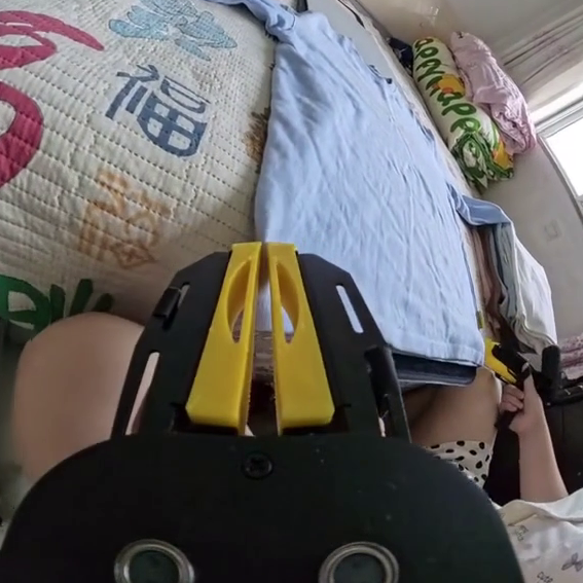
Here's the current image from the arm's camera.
Q: Which is the more faraway one, pixel x=402, y=267 or pixel x=481, y=432? Format: JSON
A: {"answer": "pixel x=481, y=432"}
Q: Tell me how far into the scene pixel x=329, y=2 sits, measured from the camera. (Unit: inches) Round it. Format: JSON
A: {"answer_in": 44}
Q: Would you say pixel x=368, y=32 or pixel x=370, y=260 is farther from the camera? Format: JSON
A: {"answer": "pixel x=368, y=32"}
Q: Camera distance of pixel x=173, y=258 (inches)? Round it. Format: JSON
A: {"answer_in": 11}
